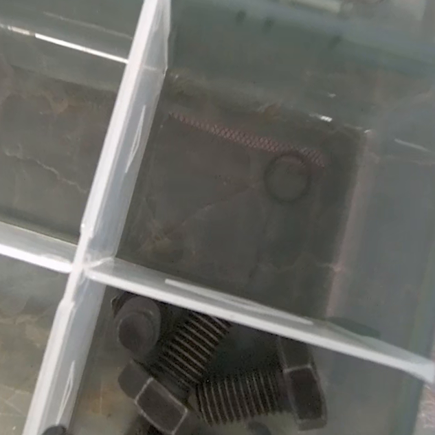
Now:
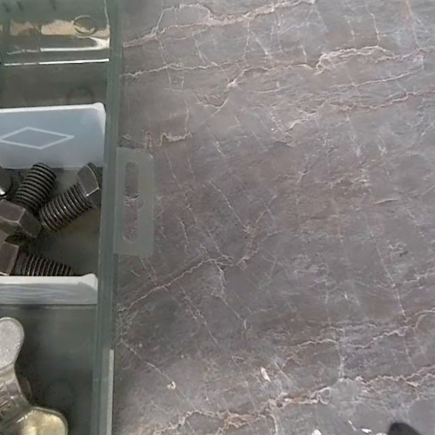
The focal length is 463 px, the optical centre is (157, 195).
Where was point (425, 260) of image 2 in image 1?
out of view
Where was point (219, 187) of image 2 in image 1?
out of view
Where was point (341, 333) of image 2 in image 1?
out of view
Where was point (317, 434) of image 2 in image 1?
out of view
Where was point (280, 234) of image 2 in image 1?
out of view
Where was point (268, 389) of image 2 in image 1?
out of view
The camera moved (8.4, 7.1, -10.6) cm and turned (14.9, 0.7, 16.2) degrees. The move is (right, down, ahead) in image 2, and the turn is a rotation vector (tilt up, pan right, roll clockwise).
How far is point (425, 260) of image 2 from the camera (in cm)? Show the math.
Same point in image 1: out of view, so can't triangulate
Estimated depth ≈ 21.3 cm
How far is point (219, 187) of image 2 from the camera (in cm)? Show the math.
Same point in image 1: out of view, so can't triangulate
Estimated depth ≈ 23.2 cm
